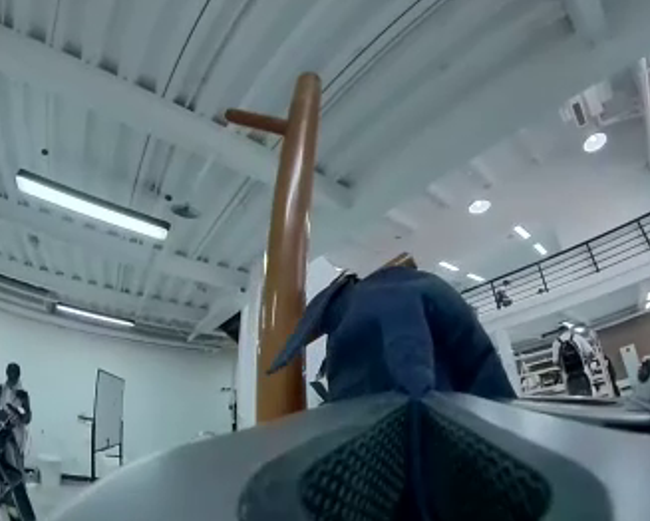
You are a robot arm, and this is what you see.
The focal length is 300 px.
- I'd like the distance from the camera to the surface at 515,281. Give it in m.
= 6.5
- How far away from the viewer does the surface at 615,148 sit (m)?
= 4.2
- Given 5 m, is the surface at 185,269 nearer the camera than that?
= yes
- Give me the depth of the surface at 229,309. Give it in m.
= 4.3
